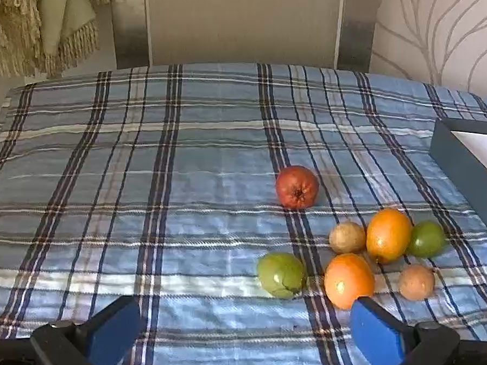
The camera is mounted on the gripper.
The true width of the green fruit seen at x=281, y=273 is 3 cm.
Seen from the camera, the blue plaid cloth seen at x=112, y=185 lies at a depth of 33 cm.
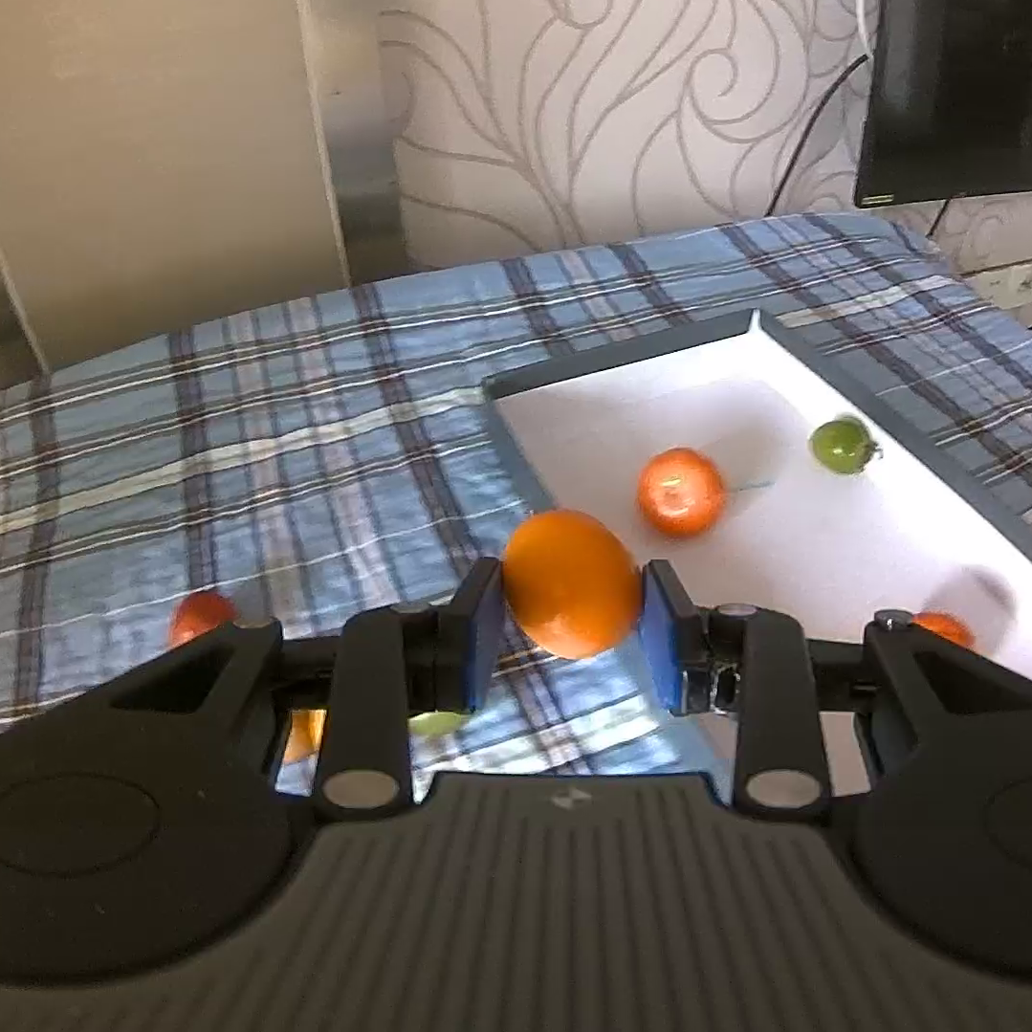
The true width of the large orange seen at x=567, y=576 is 3 cm.
Seen from the camera, the plaid cloth seen at x=301, y=459 lies at a depth of 37 cm.
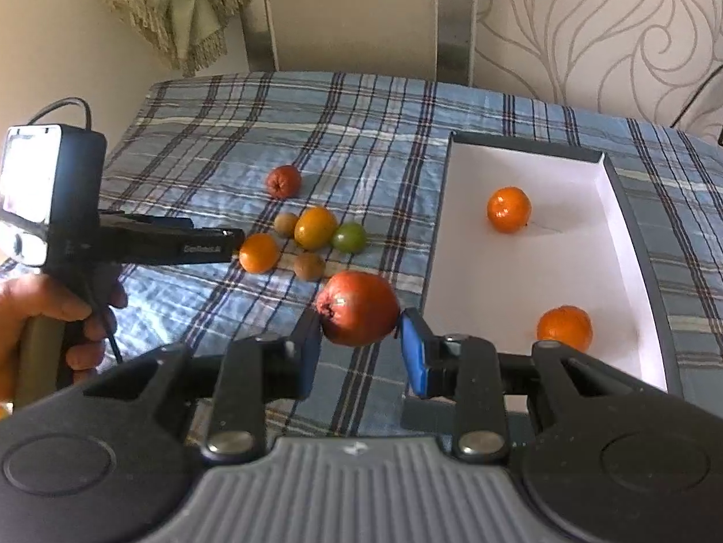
The true width of the tangerine seen at x=509, y=210 is 4 cm.
Seen from the camera, the tangerine seen at x=509, y=210 lies at a depth of 34 cm.
